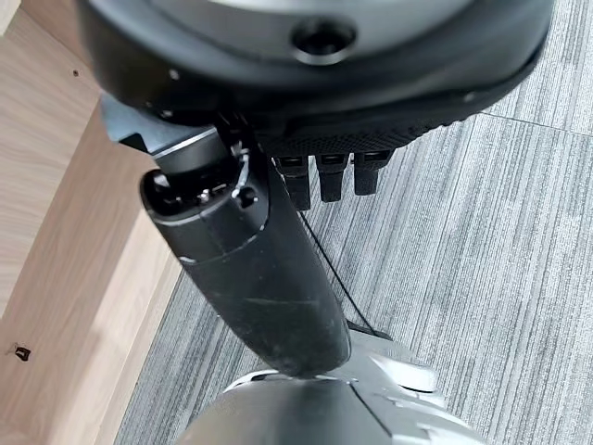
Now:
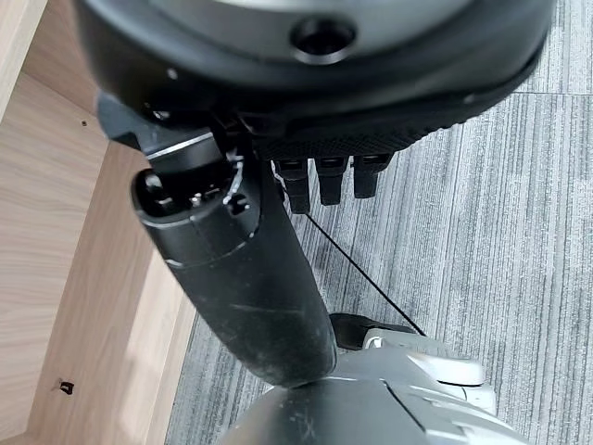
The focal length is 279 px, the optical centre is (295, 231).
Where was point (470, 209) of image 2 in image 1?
[461, 228]
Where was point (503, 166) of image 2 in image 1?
[499, 191]
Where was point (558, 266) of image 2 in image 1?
[534, 294]
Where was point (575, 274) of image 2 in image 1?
[549, 304]
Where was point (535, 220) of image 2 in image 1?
[520, 247]
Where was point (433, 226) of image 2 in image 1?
[424, 239]
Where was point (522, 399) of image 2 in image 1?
[482, 414]
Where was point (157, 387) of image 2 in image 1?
[123, 365]
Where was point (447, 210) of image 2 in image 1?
[439, 226]
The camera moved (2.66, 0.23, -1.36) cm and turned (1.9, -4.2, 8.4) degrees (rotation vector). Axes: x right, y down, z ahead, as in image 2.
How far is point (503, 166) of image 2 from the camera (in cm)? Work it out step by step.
Match in image 1: (499, 191)
Lens distortion: small
With the camera's turn undone = (499, 191) rotated by (-1.9, 4.2, -8.4) degrees = (523, 166)
Shift in x = 523 - 503 = 20 px
Pixels from centre = 523 - 295 = 228 px
Depth = (focal length · move right - pixels from centre · move ahead) / shift = (279 · 2.66 - 228 · (-1.36)) / 20 = (742.14 - (-310.08)) / 20 = 1052.22 / 20 = 52.6 cm
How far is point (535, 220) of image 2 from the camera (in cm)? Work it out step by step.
Match in image 1: (520, 247)
Lens distortion: small
With the camera's turn undone = (520, 247) rotated by (-1.9, 4.2, -8.4) degrees = (557, 221)
Shift in x = 557 - 535 = 22 px
Pixels from centre = 557 - 295 = 262 px
Depth = (focal length · move right - pixels from centre · move ahead) / shift = (279 · 2.66 - 262 · (-1.36)) / 22 = (742.14 - (-356.32)) / 22 = 1098.46 / 22 = 49.9 cm
